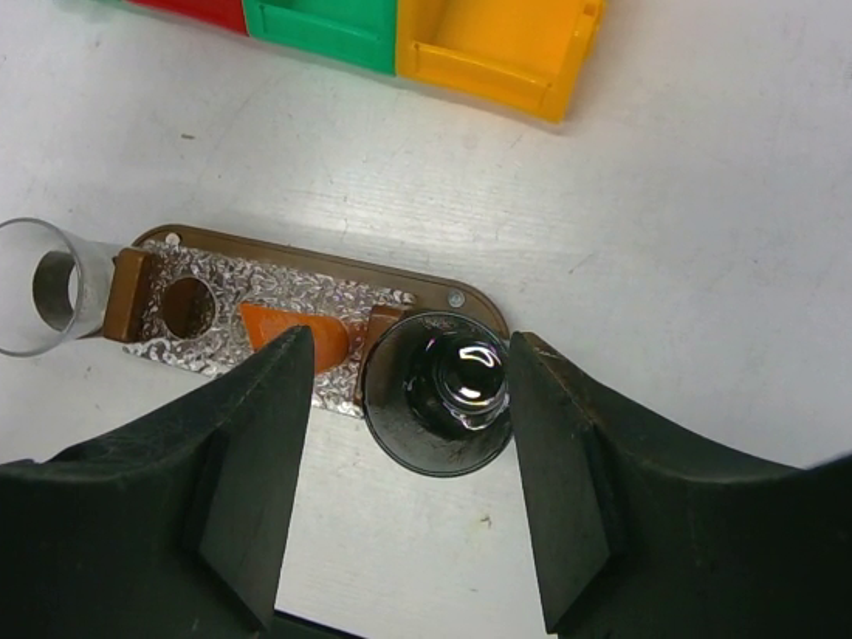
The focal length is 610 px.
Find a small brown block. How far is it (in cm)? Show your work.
Position in the image: (132, 265)
Opposite edges: (120, 341), (136, 250)
Span in the image = sqrt((136 - 120)**2 + (341 - 250)**2) = 92 px
Actual span ~ 5.8 cm
Distance from the camera = focal length * actual span / span in the image = 610 * 5.8 / 92 = 38.5 cm
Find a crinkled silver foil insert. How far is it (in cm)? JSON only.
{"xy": [234, 281], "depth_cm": 37.8}
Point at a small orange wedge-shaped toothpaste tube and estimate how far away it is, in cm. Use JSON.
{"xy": [262, 321], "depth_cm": 28.3}
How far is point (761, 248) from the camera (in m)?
0.400
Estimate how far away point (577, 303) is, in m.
0.424
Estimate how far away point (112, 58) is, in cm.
51.5
